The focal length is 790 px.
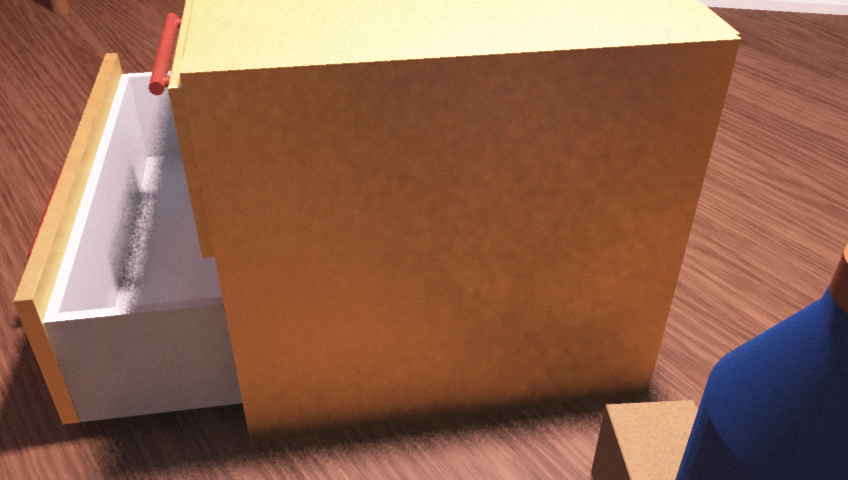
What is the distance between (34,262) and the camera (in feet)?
1.77

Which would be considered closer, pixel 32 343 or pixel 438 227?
pixel 438 227

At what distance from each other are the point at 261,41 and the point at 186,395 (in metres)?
0.28

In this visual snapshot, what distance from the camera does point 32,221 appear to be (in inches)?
32.00

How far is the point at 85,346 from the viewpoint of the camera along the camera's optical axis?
543 mm

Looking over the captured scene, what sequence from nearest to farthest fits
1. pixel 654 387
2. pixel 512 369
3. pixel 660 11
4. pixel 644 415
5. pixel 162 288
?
pixel 660 11, pixel 644 415, pixel 512 369, pixel 654 387, pixel 162 288

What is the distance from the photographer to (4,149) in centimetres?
92.7

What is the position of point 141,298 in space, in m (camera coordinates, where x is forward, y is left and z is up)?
(0.691, 0.247, -0.051)

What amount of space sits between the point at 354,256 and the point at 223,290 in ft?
0.28

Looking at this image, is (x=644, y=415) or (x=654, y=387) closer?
(x=644, y=415)

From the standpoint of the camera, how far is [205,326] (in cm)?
54.9

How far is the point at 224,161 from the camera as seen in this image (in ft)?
1.46

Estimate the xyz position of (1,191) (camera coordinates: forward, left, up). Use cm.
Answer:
(85.6, 45.8, 5.3)

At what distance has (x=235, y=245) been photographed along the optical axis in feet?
1.58

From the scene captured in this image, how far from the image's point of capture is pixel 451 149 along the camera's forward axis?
0.47 m

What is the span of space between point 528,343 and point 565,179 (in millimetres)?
141

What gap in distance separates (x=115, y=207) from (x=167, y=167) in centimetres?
15.7

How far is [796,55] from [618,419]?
85.8 centimetres

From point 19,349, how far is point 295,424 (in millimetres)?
262

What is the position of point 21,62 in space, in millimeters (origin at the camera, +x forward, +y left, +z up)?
(1118, 570, 251)

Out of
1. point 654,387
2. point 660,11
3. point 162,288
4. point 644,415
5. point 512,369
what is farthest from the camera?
point 162,288

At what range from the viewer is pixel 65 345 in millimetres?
539
